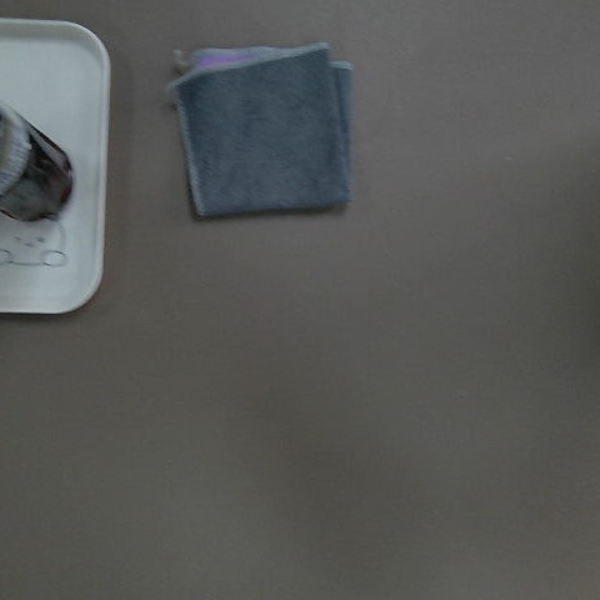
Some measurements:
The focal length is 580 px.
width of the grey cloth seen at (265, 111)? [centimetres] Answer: 12.8 cm
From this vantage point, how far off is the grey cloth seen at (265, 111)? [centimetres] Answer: 44.8 cm
